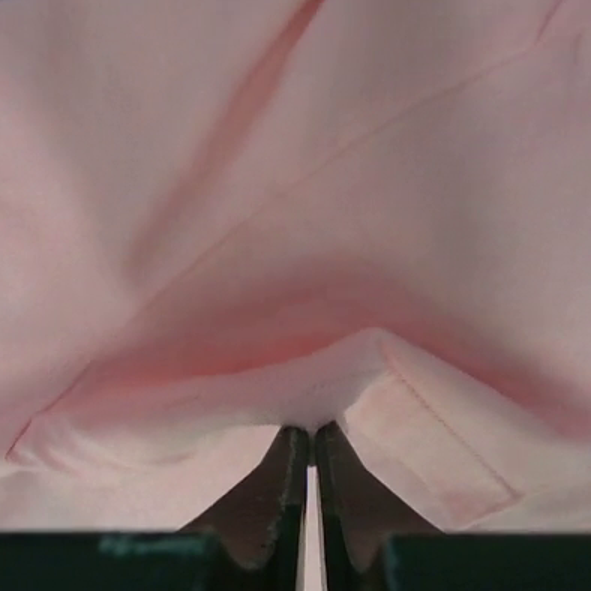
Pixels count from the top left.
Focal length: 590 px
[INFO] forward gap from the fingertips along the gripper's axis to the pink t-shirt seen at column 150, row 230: 1.7 inches.
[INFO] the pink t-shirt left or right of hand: Left.
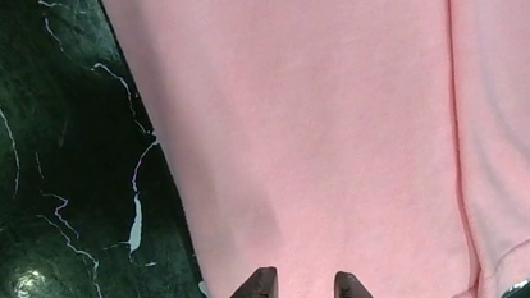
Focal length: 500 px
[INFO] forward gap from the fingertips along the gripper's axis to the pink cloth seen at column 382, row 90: 2.7 inches.
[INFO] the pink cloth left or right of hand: Right.
